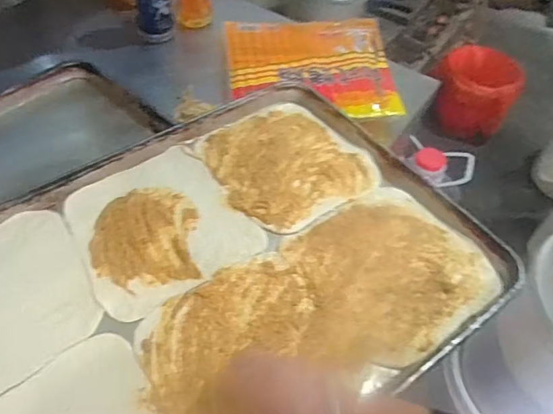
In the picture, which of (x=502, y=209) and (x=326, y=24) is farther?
(x=502, y=209)

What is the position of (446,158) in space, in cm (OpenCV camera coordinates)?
(39.2, -11.3, 116.5)

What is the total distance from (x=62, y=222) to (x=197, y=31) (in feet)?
1.867

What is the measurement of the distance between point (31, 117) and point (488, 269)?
0.642m

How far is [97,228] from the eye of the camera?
52.2cm

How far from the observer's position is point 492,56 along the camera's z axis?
1.896 metres

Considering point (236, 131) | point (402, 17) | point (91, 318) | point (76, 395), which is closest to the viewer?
point (76, 395)

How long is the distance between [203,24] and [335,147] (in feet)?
1.543

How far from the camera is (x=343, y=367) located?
1.554 ft

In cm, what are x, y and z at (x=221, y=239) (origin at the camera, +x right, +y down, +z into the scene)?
(-6.4, 3.8, 54.0)

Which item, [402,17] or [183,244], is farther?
[402,17]

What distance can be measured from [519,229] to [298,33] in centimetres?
127.7

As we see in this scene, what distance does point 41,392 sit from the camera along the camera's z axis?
1.331 feet

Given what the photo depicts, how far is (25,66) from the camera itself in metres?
0.996

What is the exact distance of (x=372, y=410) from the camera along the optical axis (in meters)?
0.342

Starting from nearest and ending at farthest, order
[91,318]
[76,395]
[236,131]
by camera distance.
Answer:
[76,395] → [91,318] → [236,131]

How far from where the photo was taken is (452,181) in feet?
3.901

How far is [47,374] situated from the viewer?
416 mm

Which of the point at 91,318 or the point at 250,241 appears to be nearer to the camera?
the point at 91,318

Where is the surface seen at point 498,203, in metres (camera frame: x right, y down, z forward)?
(0.771, -0.012, 1.778)

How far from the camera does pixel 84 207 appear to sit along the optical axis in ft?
1.783

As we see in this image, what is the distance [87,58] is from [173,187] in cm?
46.1

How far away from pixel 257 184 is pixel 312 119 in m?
0.152
